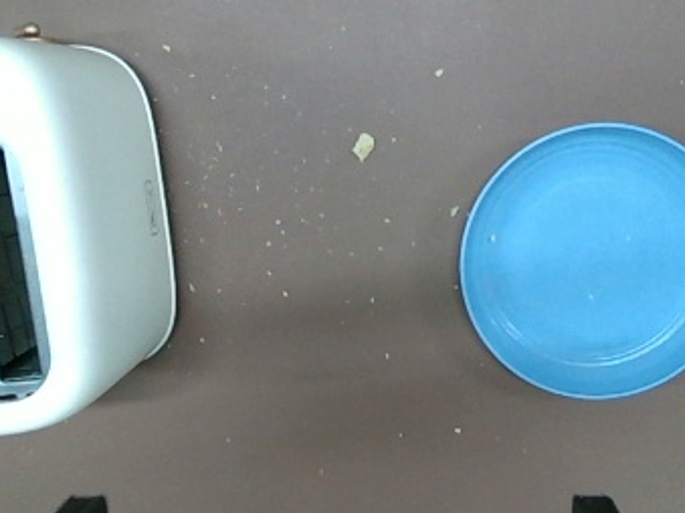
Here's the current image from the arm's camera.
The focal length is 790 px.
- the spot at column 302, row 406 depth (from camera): 60 cm.
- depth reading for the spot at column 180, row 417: 61 cm.
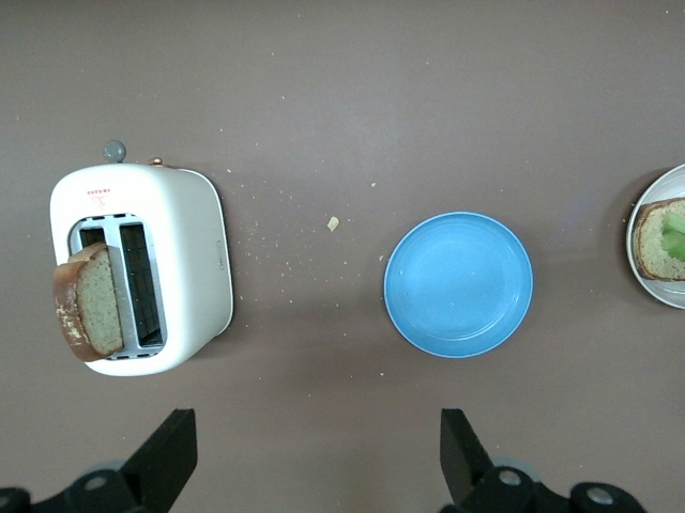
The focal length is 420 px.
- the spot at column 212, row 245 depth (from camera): 51 cm.
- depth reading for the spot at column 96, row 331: 39 cm.
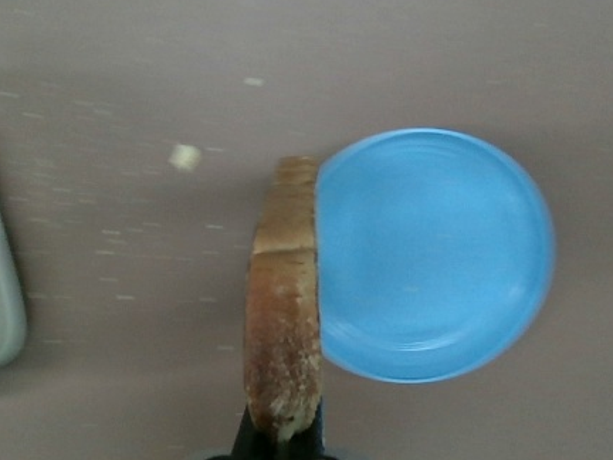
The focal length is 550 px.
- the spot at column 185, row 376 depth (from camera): 46 cm.
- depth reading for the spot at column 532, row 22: 38 cm.
